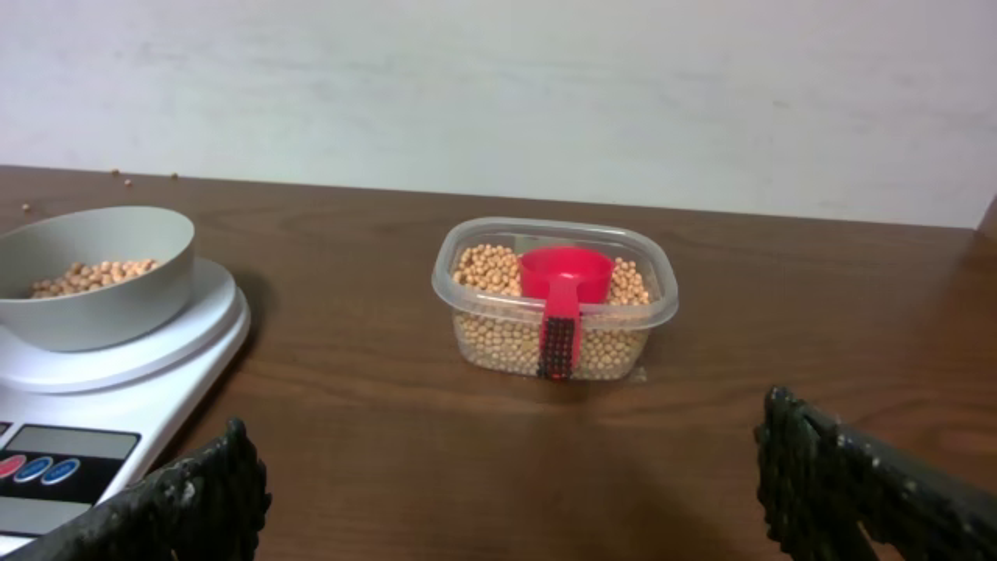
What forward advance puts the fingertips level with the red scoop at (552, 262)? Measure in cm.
approx. 26.3 centimetres

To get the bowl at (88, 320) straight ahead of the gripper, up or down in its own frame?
down

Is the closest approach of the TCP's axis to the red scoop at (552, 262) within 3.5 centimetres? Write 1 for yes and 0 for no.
0

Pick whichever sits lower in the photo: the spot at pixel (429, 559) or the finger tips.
the spot at pixel (429, 559)

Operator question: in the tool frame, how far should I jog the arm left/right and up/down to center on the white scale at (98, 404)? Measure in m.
left 0.225 metres, down 0.112 metres

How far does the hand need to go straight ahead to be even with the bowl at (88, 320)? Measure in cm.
approx. 16.9 centimetres

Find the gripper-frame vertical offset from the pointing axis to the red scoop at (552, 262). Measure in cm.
down 7.0 centimetres

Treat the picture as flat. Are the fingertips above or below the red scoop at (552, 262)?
below

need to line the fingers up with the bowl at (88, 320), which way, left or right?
left

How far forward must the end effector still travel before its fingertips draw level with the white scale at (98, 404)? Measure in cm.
approx. 15.5 centimetres

